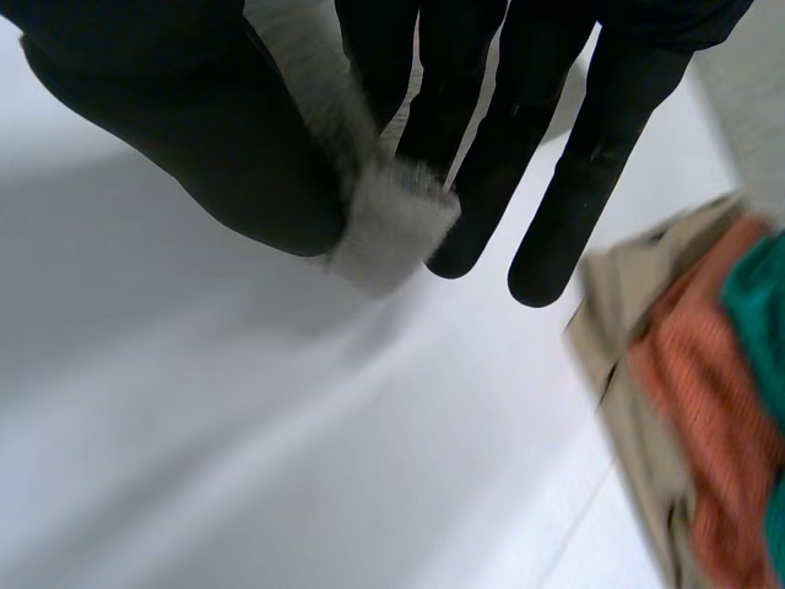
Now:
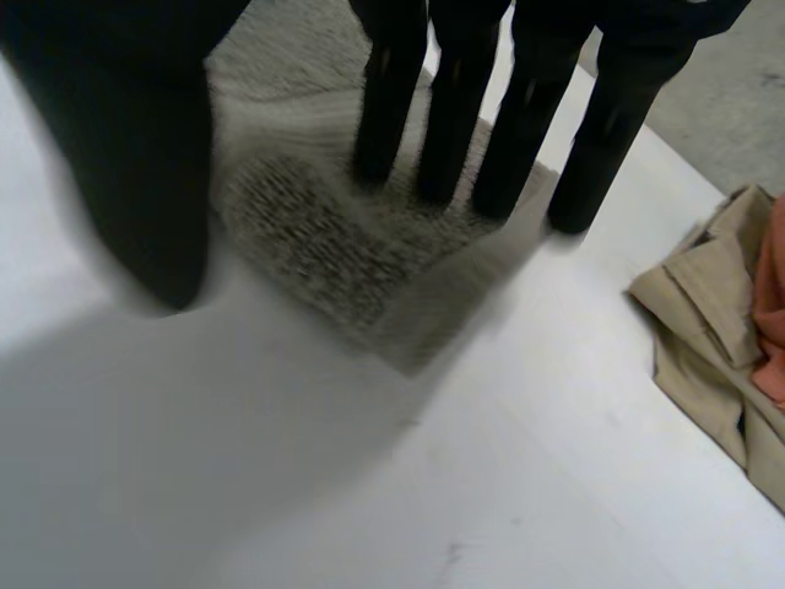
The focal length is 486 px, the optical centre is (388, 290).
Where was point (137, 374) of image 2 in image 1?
[231, 244]
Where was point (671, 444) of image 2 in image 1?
[554, 374]
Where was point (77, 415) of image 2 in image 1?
[198, 260]
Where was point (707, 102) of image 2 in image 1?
[762, 92]
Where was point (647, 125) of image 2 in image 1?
[698, 96]
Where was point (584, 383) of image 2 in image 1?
[510, 318]
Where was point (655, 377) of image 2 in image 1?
[567, 327]
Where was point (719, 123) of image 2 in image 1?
[763, 117]
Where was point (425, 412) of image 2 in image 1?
[393, 309]
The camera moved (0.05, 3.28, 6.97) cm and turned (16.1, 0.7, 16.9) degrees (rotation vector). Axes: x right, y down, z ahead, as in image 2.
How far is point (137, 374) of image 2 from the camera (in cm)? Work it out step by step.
Same point in image 1: (231, 244)
Lens distortion: small
Corrected for the turn = (231, 244) rotated by (-16.1, -0.7, -16.9) degrees = (234, 430)
Disparity in x = 234 - 137 = 97 px
Pixels from centre = 234 - 388 = -154 px
Depth = (focal length * move right - pixels from centre * move ahead) / disparity = (486 * 0.05 - (-154) * 6.97) / 97 = (24.3 - (-1073.38)) / 97 = 1097.68 / 97 = 11.3 cm
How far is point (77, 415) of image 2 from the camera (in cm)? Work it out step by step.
Same point in image 1: (198, 260)
Lens distortion: small
Corrected for the turn = (198, 260) rotated by (-16.1, -0.7, -16.9) degrees = (204, 457)
Disparity in x = 204 - 77 = 127 px
Pixels from centre = 204 - 388 = -184 px
Depth = (focal length * move right - pixels from centre * move ahead) / disparity = (486 * 0.05 - (-184) * 6.97) / 127 = (24.3 - (-1282.48)) / 127 = 1306.78 / 127 = 10.3 cm
